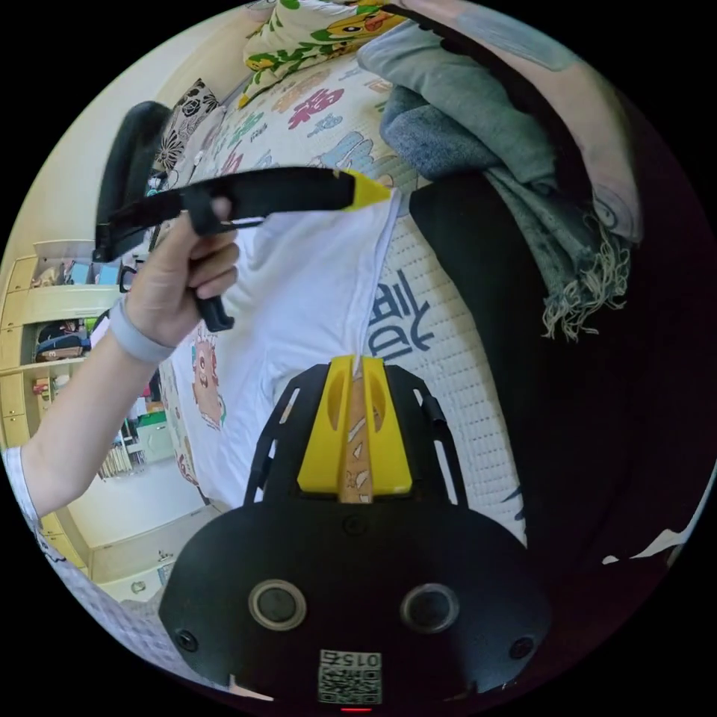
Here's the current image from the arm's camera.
> distance from camera to the spot at pixel (x=244, y=358) in cm? Format: JSON
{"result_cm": 27.2}
> camera to the spot at pixel (x=495, y=374) distance pls
Report lengths in cm. Format: JSON
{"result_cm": 12.6}
> Estimate how far from the lens the spot at pixel (x=520, y=216) is. Report lengths in cm. Format: JSON
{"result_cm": 9.0}
> How long would a straight line from the spot at pixel (x=489, y=485) to the spot at pixel (x=244, y=358) be in cm? Format: JSON
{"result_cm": 32.3}
> Give the depth of the spot at pixel (x=187, y=429) relative to the camera. Report lengths in cm. Format: JSON
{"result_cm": 50.8}
> Which is farther away in this picture, the spot at pixel (x=261, y=312) or the spot at pixel (x=527, y=339)? Format: JSON
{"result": "spot at pixel (x=261, y=312)"}
> I'd like the distance from the camera to the spot at pixel (x=489, y=485). Report lengths in cm. Format: JSON
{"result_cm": 13.8}
> what's the real distance the spot at pixel (x=495, y=374) to the spot at pixel (x=187, y=429)
Report lengths in cm. Format: JSON
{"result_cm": 76.6}
